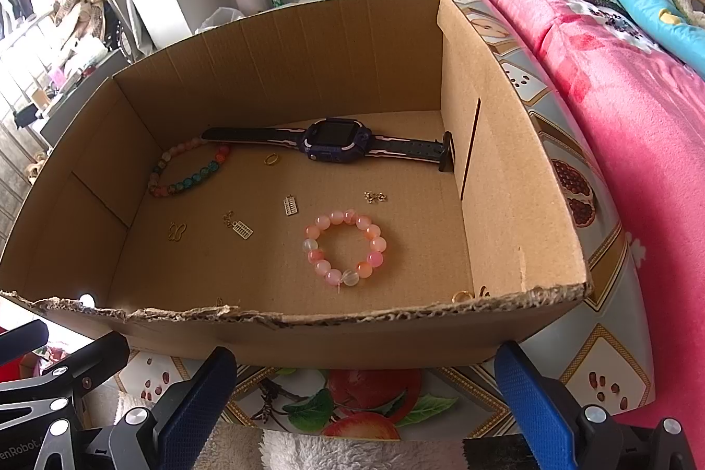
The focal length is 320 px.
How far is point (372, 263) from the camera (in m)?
0.192
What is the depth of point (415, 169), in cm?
22.8
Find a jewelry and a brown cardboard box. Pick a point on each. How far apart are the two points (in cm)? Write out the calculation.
Jewelry: at (350, 218), depth: about 20.6 cm
Brown cardboard box: at (402, 64), depth: about 21.8 cm
Gap across the image: about 13.3 cm
Depth gap = 21.8 - 20.6 = 1.2 cm
Straight-line distance = sqrt(gap across the image^2 + depth gap^2) = sqrt(13.3^2 + 1.2^2) = 13.4 cm
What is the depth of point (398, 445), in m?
0.172
